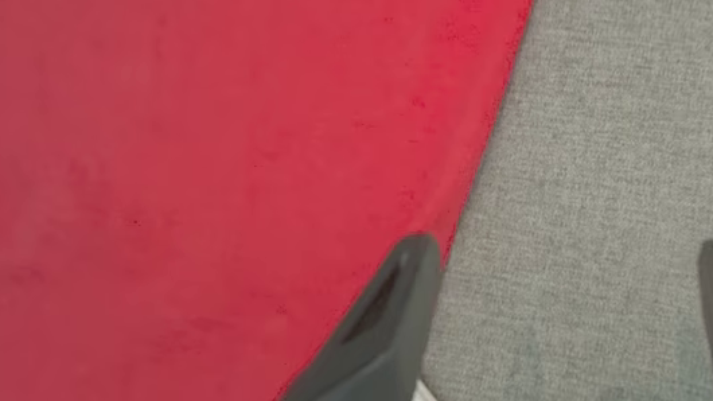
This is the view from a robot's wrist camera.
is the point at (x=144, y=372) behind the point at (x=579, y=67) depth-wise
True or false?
true
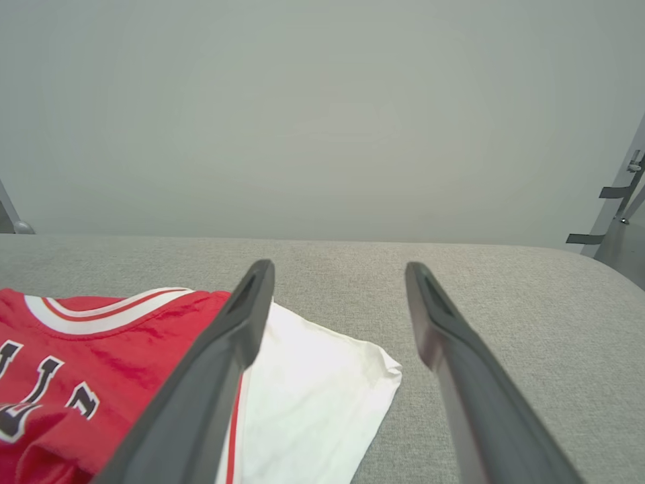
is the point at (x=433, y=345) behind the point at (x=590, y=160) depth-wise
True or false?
false
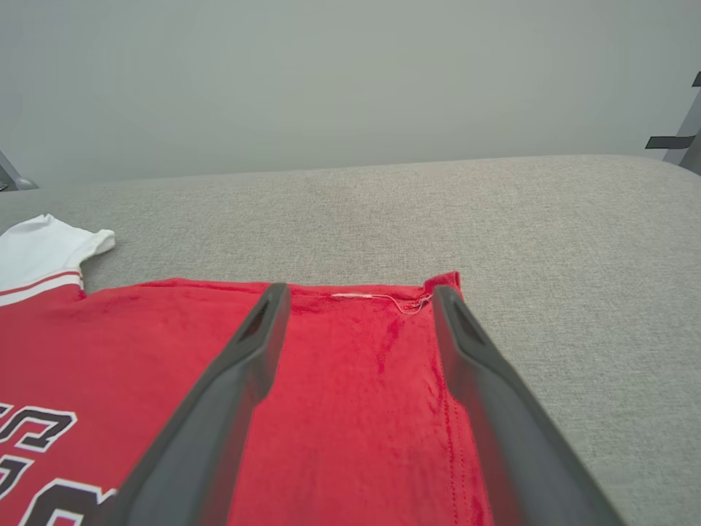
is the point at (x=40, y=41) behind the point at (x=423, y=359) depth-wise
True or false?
true
